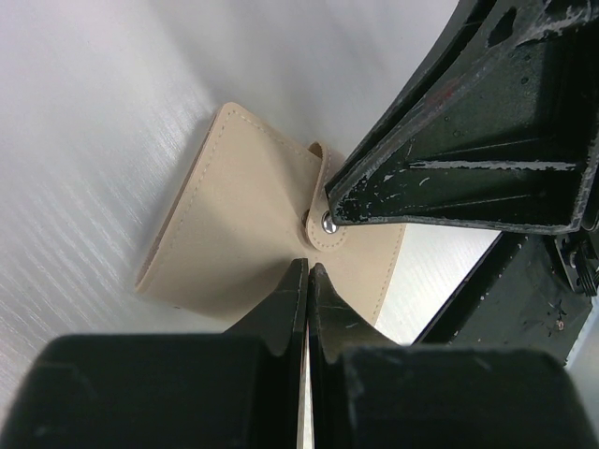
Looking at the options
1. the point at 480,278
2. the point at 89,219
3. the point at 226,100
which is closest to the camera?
the point at 89,219

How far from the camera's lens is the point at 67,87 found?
12.0 cm

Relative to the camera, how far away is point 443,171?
0.12 m

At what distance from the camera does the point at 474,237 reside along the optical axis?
239 millimetres

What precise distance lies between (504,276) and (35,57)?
279mm

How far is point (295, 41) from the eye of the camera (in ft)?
0.54

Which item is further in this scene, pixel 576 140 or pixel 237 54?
pixel 237 54

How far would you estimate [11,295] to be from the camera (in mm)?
113

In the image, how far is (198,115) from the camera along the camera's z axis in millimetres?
142

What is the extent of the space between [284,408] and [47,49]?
13.1cm

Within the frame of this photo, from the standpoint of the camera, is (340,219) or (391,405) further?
(340,219)

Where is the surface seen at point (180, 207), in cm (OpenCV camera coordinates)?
(-4.3, -0.6, 12.6)

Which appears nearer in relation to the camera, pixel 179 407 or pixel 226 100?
pixel 179 407

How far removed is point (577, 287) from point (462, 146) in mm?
255

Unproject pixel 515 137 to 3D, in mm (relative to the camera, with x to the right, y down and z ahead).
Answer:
(65, -27, 111)

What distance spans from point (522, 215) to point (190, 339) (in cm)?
12.0

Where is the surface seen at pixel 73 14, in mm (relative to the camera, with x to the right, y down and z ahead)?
(-76, -70, 120)

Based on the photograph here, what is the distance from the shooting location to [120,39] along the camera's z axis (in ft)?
0.42

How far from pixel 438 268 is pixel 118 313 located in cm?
17.3

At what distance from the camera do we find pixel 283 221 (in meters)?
0.15

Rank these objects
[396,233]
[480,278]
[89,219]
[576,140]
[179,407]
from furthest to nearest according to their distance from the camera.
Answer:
[480,278] > [396,233] > [89,219] > [576,140] > [179,407]

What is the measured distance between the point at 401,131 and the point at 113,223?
0.10 meters

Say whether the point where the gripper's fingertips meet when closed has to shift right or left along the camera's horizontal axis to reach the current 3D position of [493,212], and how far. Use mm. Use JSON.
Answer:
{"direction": "right", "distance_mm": 64}

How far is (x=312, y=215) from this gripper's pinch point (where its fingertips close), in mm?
23

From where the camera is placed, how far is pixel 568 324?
0.963 ft

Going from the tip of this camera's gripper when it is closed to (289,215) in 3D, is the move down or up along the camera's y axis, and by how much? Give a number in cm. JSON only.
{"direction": "up", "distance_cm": 2.3}

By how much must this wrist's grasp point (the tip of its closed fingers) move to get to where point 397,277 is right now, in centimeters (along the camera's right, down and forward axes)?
(5.0, 1.0, 5.2)
